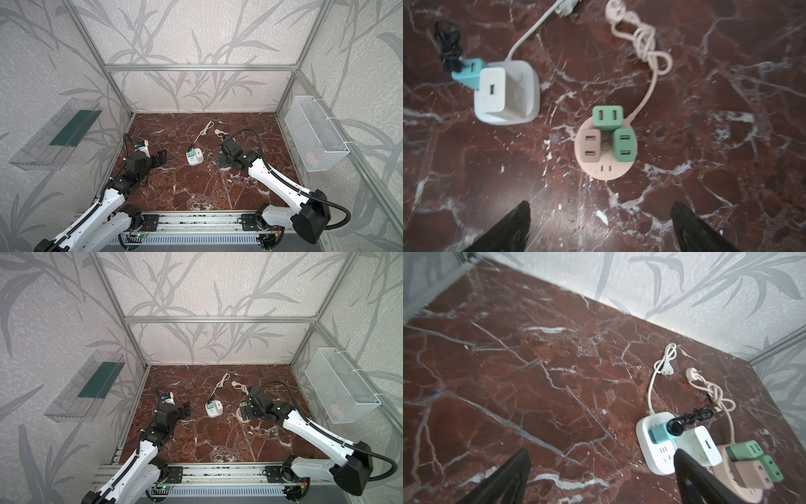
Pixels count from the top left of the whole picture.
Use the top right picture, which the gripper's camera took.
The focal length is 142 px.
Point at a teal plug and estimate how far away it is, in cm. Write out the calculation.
Position in the image: (468, 74)
Edge pixels: (463, 84), (476, 58)
Size in pixels = sqrt((476 - 463)**2 + (84 - 58)**2) = 29 px
Physical size ~ 4.0 cm
Depth = focal length * physical size / size in pixels = 142 * 4.0 / 29 = 19.6 cm
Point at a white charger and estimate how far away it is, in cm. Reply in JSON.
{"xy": [496, 94], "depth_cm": 17.8}
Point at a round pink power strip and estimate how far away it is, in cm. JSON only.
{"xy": [606, 172], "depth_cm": 22.2}
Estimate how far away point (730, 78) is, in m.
0.28
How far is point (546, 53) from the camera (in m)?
0.28
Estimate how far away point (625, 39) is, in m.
0.28
